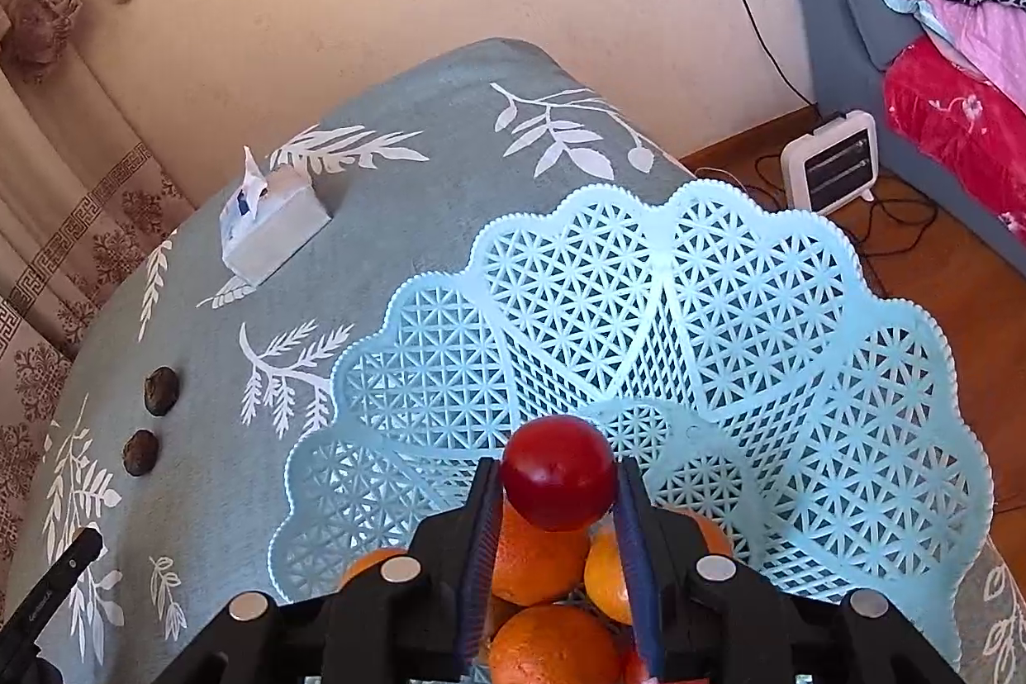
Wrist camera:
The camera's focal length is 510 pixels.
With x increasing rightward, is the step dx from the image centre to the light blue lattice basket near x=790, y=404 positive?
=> yes
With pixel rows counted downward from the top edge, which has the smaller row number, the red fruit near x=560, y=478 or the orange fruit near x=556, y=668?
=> the red fruit
